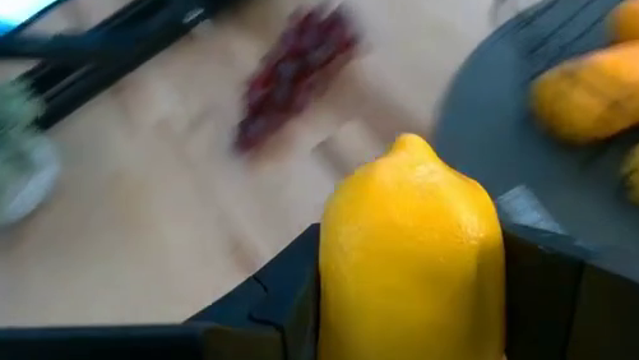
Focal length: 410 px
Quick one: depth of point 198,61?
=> 44.4 centimeters
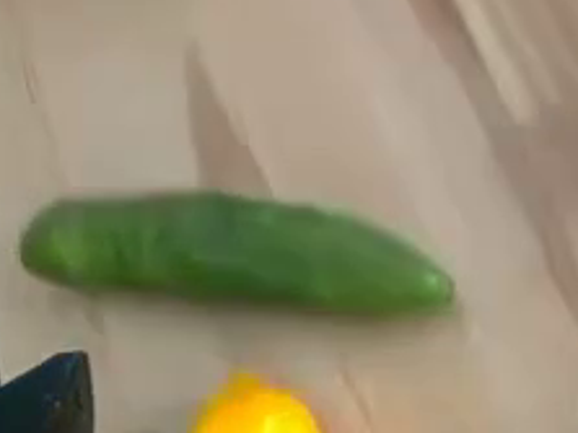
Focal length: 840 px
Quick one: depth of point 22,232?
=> 32.3 centimeters
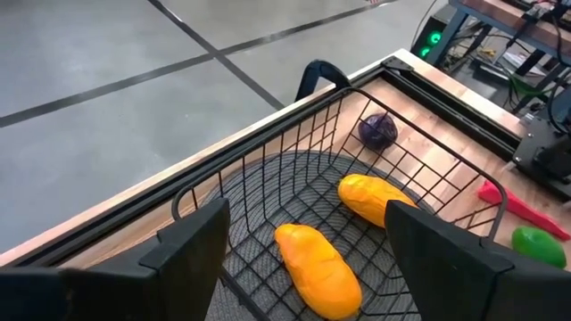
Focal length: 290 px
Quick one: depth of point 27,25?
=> 185.4 centimeters
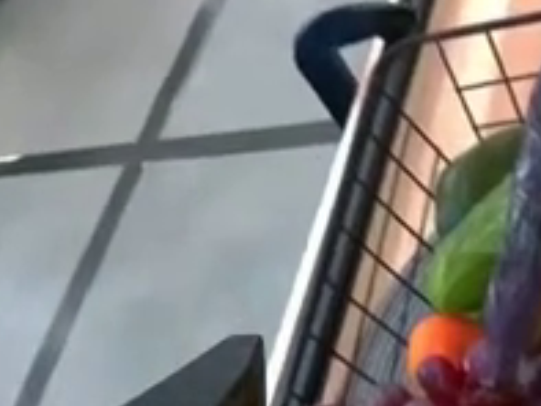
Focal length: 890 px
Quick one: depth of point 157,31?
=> 262.6 centimeters
